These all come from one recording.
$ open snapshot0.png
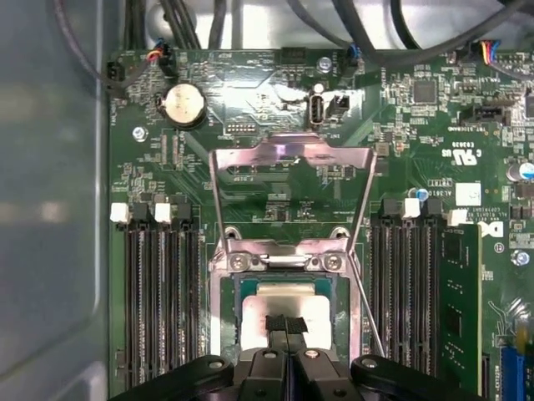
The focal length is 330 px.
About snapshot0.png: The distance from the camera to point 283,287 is 6 inches.
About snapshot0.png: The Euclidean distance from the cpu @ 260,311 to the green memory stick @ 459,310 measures 4 inches.
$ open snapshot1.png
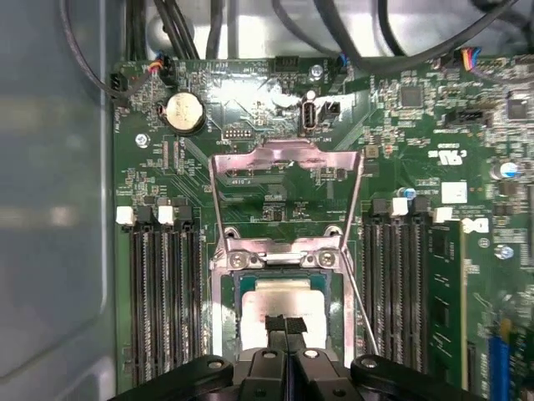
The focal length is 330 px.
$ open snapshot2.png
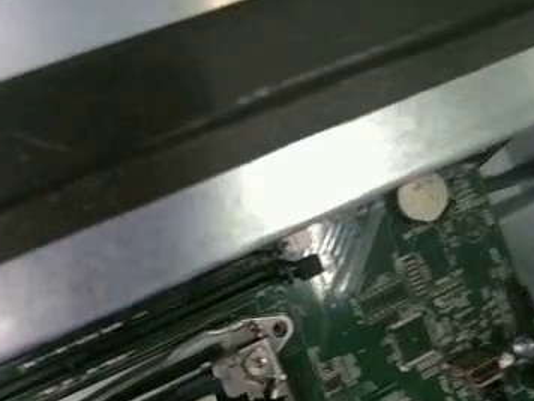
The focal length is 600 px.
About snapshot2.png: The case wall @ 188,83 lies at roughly 2 inches from the camera.
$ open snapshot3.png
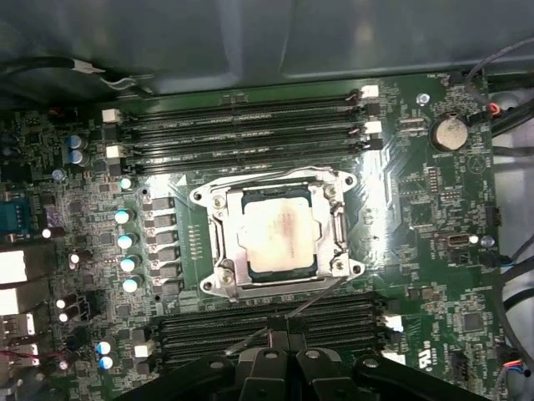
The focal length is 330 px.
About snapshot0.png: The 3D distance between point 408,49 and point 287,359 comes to 6 inches.
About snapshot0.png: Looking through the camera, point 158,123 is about 7 inches away.
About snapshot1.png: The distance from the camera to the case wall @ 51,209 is 5 inches.
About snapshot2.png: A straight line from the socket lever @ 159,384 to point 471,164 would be 6 inches long.
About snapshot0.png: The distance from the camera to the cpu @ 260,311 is 6 inches.
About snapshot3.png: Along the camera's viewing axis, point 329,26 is 6 inches out.
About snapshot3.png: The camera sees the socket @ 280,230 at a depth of 8 inches.
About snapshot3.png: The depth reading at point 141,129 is 8 inches.
